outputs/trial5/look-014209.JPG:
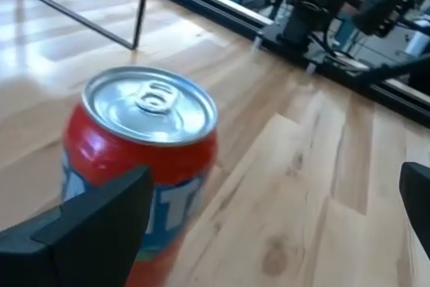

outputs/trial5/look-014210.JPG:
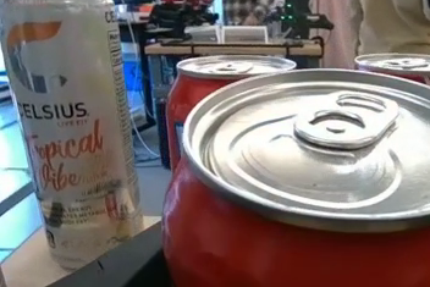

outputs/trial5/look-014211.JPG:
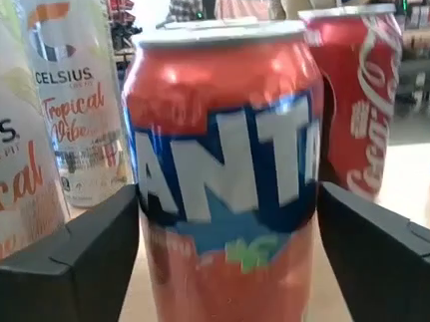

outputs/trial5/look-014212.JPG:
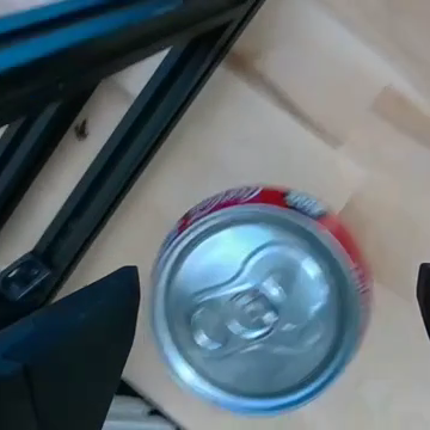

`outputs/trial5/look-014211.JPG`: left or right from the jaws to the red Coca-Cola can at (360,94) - Right
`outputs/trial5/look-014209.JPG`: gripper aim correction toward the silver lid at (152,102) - Left: 5.0 cm and up: 1.8 cm
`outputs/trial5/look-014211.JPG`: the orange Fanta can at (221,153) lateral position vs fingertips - Left: 0.4 cm
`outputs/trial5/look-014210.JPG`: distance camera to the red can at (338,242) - 5.8 cm
